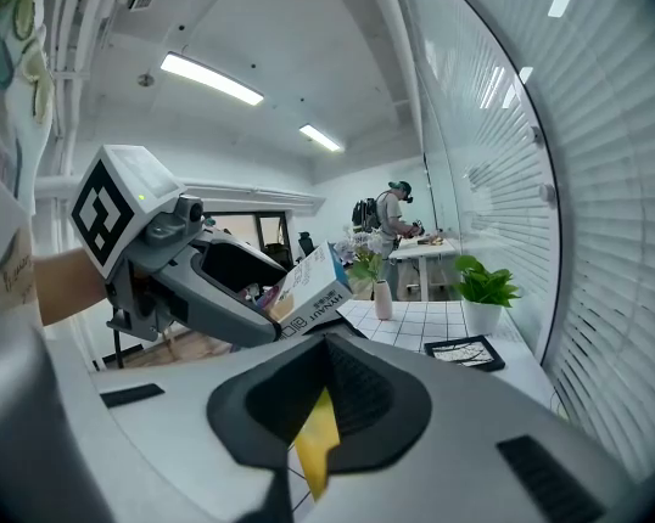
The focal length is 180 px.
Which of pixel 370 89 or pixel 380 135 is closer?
pixel 370 89

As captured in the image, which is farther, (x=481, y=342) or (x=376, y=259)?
(x=376, y=259)

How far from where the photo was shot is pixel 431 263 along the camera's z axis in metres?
3.248

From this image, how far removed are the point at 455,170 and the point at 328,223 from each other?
3861 mm

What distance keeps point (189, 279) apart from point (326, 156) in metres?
5.088

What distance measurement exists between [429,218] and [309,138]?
314.5 centimetres

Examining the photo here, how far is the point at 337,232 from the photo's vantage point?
4632mm

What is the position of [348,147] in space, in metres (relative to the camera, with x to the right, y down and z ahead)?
(0.540, -2.824, 4.065)

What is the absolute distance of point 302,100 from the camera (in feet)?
7.893

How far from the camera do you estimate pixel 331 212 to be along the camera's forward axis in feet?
15.144

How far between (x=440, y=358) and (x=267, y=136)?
4148mm

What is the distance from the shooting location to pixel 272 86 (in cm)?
196.9

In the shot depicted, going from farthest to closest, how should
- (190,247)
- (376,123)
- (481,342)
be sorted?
(376,123) > (481,342) > (190,247)

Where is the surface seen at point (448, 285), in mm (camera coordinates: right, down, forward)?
(1626, 344, 2234)

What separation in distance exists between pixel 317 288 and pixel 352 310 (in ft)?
1.990

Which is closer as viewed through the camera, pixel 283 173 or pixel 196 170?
pixel 196 170

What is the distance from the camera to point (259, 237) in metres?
3.888

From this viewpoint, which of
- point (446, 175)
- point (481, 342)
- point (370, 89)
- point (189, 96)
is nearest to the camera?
point (481, 342)

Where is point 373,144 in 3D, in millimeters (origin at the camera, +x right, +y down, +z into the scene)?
(1092, -2754, 3773)

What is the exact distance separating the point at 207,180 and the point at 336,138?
10.062 feet

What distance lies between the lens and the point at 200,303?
102 millimetres

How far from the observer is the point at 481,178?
0.562 meters

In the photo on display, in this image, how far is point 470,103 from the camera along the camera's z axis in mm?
420
